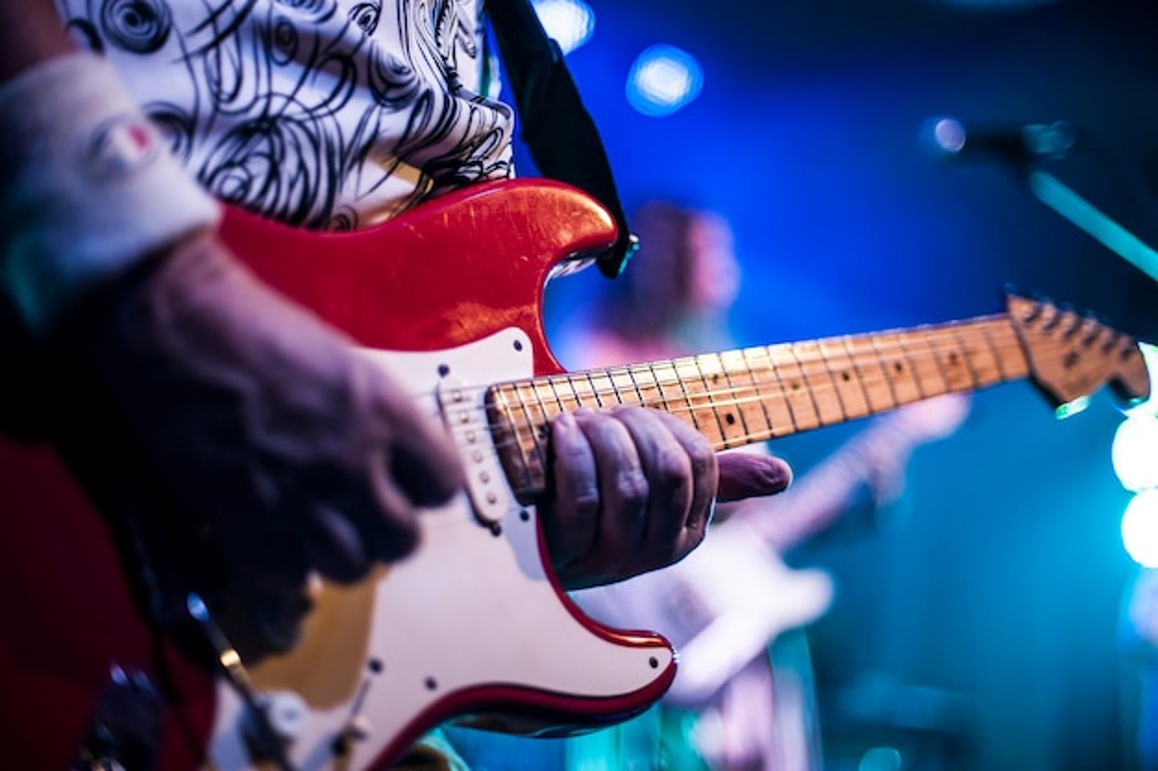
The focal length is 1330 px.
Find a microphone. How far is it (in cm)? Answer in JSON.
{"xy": [997, 141], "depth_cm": 138.7}
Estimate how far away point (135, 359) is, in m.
0.631
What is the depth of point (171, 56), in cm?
75.0
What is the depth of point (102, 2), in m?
0.739
